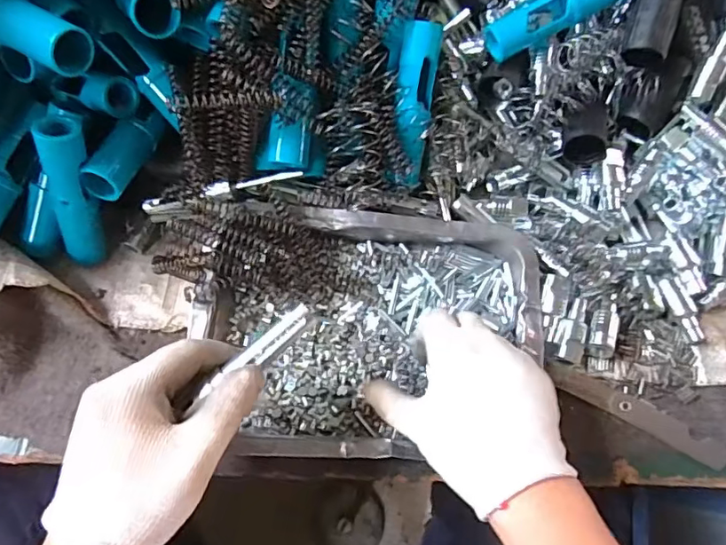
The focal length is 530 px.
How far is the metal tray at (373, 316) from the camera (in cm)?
39.0
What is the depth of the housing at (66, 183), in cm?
38.7
